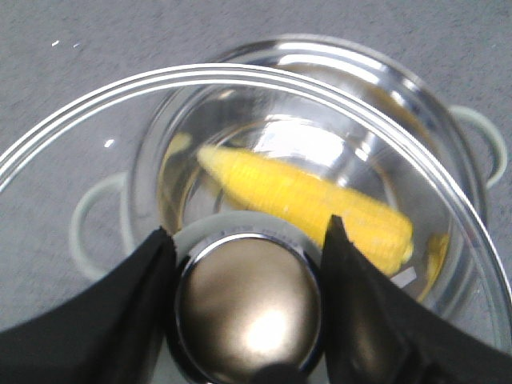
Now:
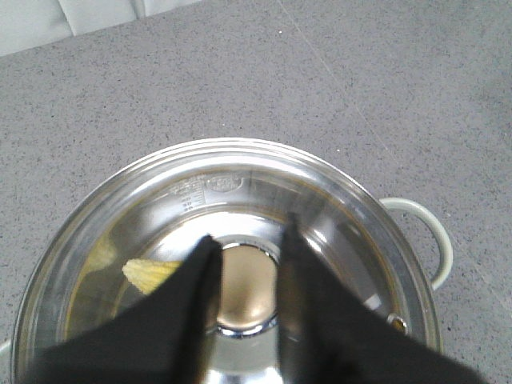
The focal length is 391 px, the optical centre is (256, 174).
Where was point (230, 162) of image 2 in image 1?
[306, 61]
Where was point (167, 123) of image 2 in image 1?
hidden
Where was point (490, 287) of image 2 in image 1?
out of view
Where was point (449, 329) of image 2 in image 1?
hidden
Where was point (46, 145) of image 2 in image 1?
[124, 57]
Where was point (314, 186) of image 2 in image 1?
[381, 89]
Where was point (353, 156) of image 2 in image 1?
hidden
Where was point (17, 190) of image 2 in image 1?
hidden
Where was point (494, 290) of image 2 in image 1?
out of view
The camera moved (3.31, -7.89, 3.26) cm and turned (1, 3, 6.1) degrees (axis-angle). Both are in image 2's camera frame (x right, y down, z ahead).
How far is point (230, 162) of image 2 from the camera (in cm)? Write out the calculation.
Same point in image 1: (306, 61)
Lens distortion: small
With the camera's turn undone = (306, 61) rotated by (-1, -3, -6.1) degrees = (273, 65)
Disparity in y = 65 − 162 = -97 px
Pixels from centre = 65 − 174 = -109 px
Depth = (focal length × move down − pixels from centre × move ahead) / disparity = (391 × (-7.89) − (-109) × 3.26) / (-97) = (-3084.99 − (-355.34)) / (-97) = -2729.65 / (-97) = 28.1 cm
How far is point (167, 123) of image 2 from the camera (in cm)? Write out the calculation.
Same point in image 1: hidden, so can't triangulate
Depth by eye ≈ 44.6 cm
